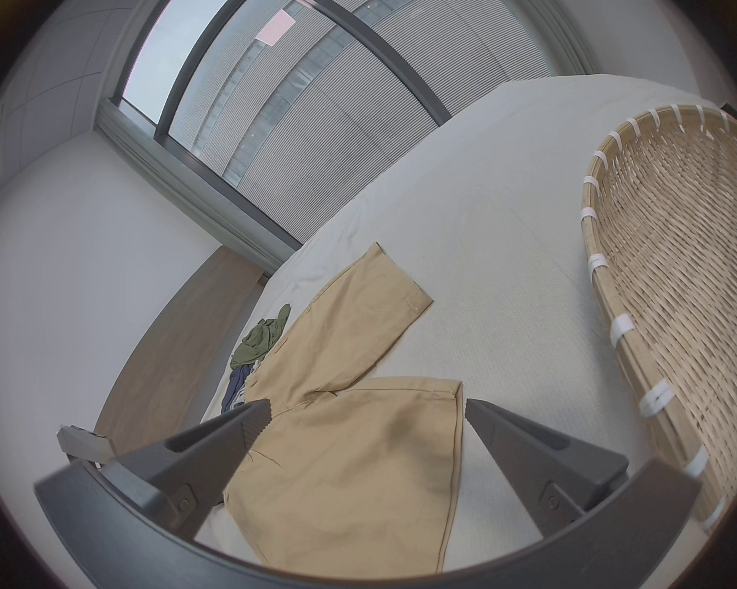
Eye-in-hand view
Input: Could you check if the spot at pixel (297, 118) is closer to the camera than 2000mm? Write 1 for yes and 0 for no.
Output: 1
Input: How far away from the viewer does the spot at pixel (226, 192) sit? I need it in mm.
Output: Somewhere near 1307mm.
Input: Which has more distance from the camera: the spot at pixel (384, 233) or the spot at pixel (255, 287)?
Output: the spot at pixel (255, 287)
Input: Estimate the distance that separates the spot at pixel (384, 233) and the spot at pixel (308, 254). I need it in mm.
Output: About 617mm apart.
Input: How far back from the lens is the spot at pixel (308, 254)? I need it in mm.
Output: Maybe 976mm.
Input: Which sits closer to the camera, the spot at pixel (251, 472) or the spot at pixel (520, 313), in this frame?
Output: The nearer one is the spot at pixel (520, 313).
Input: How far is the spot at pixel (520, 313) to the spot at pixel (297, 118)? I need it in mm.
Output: Around 1589mm.
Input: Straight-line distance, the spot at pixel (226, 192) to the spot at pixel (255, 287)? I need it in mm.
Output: About 776mm apart.
